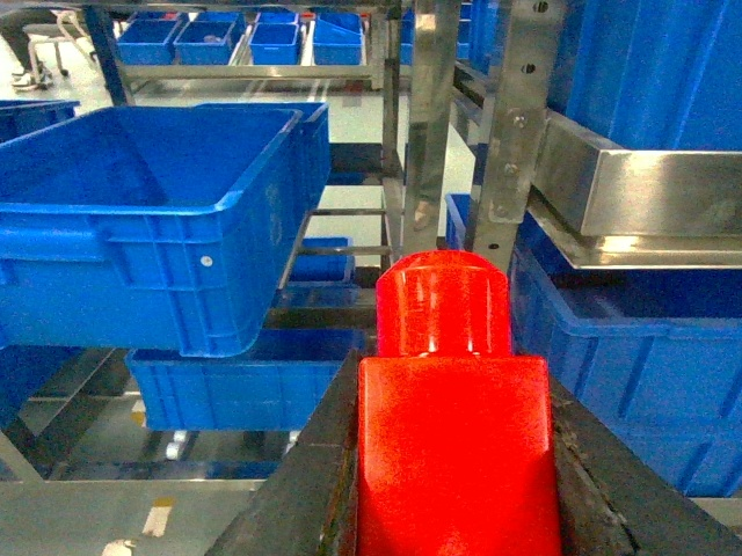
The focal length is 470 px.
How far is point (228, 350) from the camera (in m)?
0.472
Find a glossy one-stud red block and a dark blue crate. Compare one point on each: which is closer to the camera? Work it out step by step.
Glossy one-stud red block: pixel (457, 481), depth ~ 7.3 cm
Dark blue crate: pixel (21, 116), depth ~ 96.7 cm
Compare the depths: 7.3 < 96.7
Answer: glossy one-stud red block
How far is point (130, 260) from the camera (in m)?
0.411
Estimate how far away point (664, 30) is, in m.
0.323
